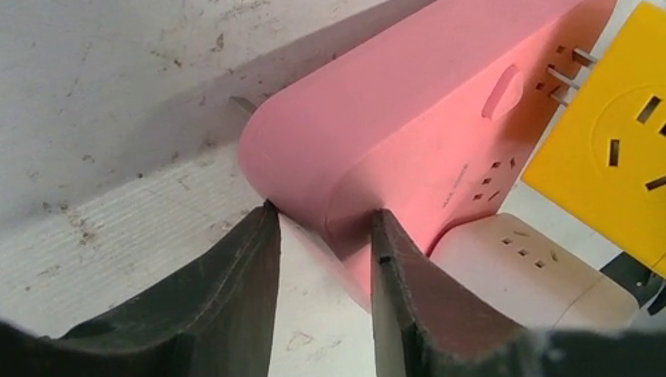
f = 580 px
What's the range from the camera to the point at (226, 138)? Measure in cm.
Roughly 16.7 cm

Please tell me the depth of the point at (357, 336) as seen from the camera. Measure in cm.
Roughly 27.6 cm

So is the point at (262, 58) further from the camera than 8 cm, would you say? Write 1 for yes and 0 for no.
1

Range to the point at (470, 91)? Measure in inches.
Roughly 5.9 in

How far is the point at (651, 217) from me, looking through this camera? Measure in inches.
Roughly 6.0 in

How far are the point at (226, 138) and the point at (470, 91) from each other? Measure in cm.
Roughly 7.0 cm

